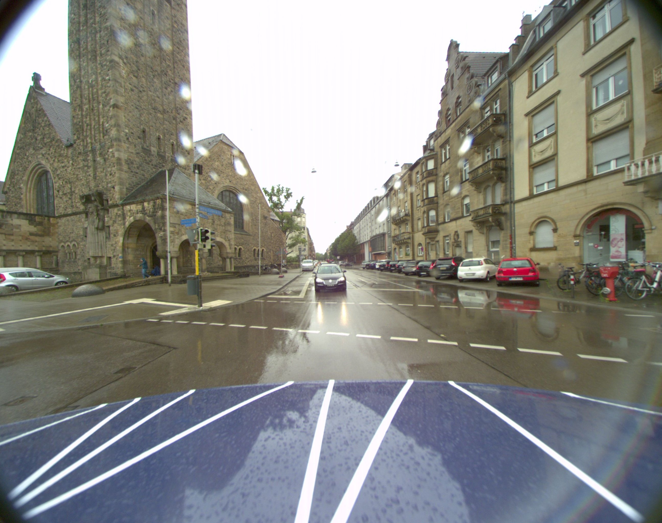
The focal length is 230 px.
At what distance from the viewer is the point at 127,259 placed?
65.2 ft

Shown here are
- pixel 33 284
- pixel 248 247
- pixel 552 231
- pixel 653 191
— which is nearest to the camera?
pixel 653 191

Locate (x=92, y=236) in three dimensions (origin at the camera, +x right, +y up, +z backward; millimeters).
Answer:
(-20813, 2361, -20177)

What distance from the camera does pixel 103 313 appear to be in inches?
357

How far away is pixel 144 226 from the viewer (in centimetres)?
2029

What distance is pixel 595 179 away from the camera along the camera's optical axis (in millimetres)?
12535

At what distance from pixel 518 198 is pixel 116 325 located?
24.3 metres

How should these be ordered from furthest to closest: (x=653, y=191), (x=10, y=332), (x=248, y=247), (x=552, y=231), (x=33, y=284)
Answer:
(x=248, y=247) > (x=33, y=284) > (x=552, y=231) > (x=653, y=191) > (x=10, y=332)

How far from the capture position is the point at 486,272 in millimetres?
13940

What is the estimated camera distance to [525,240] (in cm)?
1696

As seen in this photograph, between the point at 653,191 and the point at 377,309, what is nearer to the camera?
the point at 377,309

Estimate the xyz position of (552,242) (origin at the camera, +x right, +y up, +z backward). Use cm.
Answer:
(1444, 144, -1527)

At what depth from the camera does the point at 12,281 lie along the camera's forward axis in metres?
15.8

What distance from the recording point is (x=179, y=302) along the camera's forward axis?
11028 mm

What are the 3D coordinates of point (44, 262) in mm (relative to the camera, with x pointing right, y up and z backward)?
(-27952, 202, -22570)

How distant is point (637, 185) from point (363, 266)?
114 ft

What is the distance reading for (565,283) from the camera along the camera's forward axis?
9.68 m

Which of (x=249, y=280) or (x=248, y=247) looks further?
(x=248, y=247)

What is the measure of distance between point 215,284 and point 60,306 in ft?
26.0

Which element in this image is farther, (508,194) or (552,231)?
(508,194)

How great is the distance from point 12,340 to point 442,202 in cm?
3245

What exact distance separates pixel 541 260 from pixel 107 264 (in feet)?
112

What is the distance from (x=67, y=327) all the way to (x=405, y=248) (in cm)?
3892
